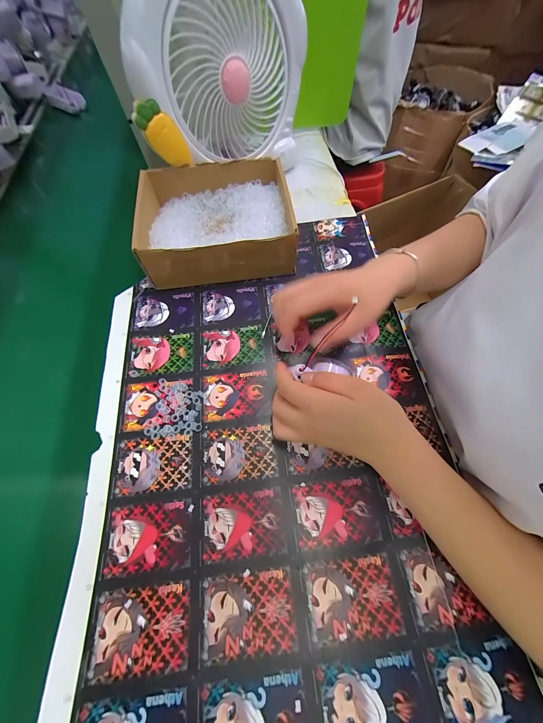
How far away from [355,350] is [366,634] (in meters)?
0.271

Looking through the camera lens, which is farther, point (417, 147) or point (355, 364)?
point (417, 147)

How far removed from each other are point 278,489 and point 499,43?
7.207ft

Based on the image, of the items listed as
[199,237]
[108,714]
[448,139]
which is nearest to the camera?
[108,714]

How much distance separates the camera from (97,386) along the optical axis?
2.975ft

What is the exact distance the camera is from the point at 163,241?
0.371 m

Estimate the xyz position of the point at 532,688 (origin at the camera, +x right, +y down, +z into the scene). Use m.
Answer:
(0.205, 0.257, 0.202)

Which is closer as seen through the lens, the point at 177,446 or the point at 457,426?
the point at 457,426

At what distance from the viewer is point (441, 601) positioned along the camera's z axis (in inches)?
8.86

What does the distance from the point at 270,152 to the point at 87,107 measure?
1.685 feet

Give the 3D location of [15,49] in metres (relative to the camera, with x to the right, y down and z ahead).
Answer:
(-0.611, -0.744, 0.614)

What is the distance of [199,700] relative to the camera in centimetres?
20.2

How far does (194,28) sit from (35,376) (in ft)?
2.935

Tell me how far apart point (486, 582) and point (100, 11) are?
0.682 metres

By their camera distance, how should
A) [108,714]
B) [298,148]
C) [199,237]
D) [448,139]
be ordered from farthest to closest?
1. [448,139]
2. [298,148]
3. [199,237]
4. [108,714]

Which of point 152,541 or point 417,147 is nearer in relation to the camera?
point 152,541

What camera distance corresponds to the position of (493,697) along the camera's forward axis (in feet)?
0.656

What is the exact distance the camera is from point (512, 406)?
18.1 centimetres

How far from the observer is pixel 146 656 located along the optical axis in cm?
21.3

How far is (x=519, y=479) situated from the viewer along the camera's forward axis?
6.81 inches

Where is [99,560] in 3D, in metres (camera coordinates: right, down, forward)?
(-0.163, 0.189, 0.245)

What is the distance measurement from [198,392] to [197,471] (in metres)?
0.087

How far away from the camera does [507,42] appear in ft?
4.044
